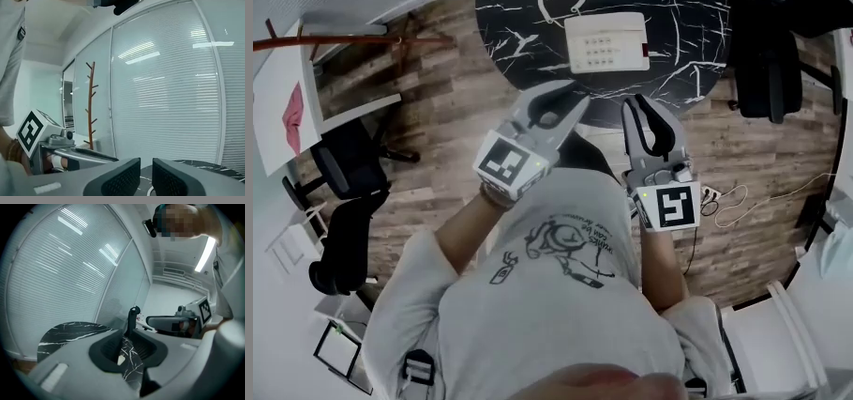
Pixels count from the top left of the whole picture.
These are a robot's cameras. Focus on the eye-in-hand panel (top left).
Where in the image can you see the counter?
[227, 174]

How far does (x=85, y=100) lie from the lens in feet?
4.804

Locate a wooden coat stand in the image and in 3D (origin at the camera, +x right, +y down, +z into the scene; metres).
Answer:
[90, 101], at (-0.341, 0.035, 0.980)

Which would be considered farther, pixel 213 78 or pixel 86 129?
pixel 86 129

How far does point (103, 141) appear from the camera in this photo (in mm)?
1156

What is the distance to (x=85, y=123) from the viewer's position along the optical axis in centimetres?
145.0

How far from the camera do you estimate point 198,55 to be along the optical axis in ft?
1.737

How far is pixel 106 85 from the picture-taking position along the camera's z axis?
1.143m

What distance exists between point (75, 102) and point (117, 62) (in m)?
1.157

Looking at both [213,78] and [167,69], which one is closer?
[213,78]

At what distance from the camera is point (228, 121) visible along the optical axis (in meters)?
0.336

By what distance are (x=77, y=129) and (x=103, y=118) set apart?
2.976 ft

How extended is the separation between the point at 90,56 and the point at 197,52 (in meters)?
1.478

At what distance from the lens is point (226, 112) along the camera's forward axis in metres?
0.353

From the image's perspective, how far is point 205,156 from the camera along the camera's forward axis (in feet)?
1.311

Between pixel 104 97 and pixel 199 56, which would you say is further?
pixel 104 97

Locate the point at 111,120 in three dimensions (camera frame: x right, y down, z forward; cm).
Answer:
(-13.8, 25.6, 105.2)

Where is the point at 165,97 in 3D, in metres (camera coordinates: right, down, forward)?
(0.341, -0.016, 0.683)

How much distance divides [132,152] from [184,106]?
0.698m
